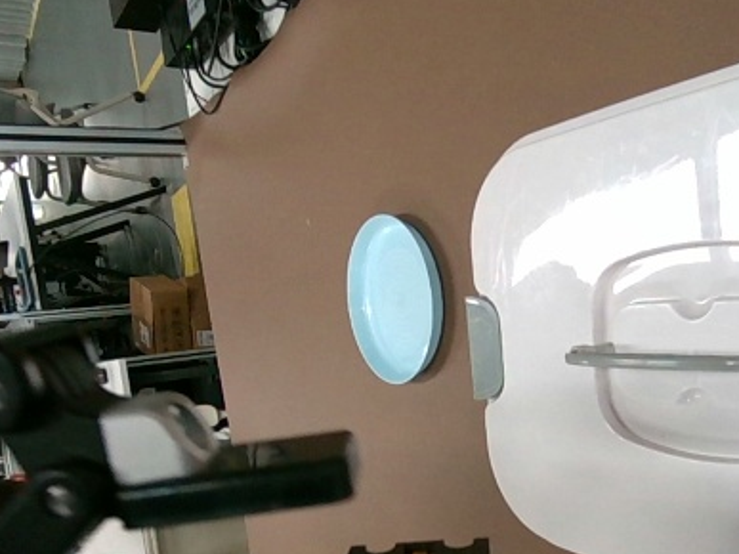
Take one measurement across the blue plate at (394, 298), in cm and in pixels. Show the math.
Real size ≈ 18.4 cm
Opposite edges: (395, 218), (395, 383)
Size in the image = 383 − 218 = 165 px
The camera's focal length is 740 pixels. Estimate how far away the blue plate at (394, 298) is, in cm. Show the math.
Depth = focal length × real size / size in the image = 740 × 18.4 / 165 = 82.5 cm
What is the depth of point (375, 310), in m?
0.864
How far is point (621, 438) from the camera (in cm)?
38.6
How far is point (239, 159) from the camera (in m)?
1.169
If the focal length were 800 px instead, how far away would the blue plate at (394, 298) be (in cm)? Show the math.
Depth = focal length × real size / size in the image = 800 × 18.4 / 165 = 89.2 cm
